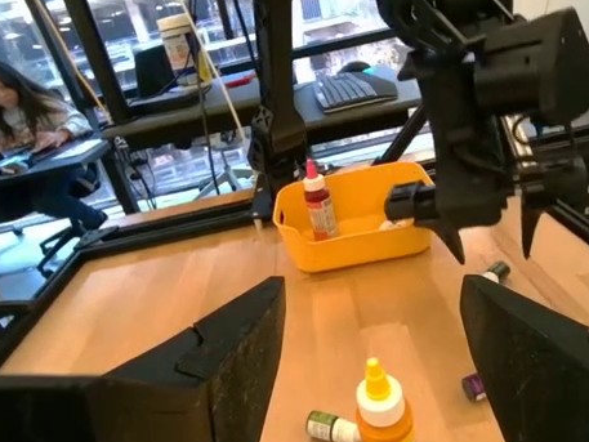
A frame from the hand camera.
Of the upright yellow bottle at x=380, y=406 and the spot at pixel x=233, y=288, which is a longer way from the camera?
the spot at pixel x=233, y=288
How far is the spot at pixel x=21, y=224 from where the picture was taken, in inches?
~135.1 in
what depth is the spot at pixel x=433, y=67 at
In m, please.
~0.347 m
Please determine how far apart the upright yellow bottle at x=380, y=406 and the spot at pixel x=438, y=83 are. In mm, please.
~264 mm
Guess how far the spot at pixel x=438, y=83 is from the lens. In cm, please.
~34.9 cm
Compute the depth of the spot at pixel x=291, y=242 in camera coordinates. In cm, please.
~51.3 cm
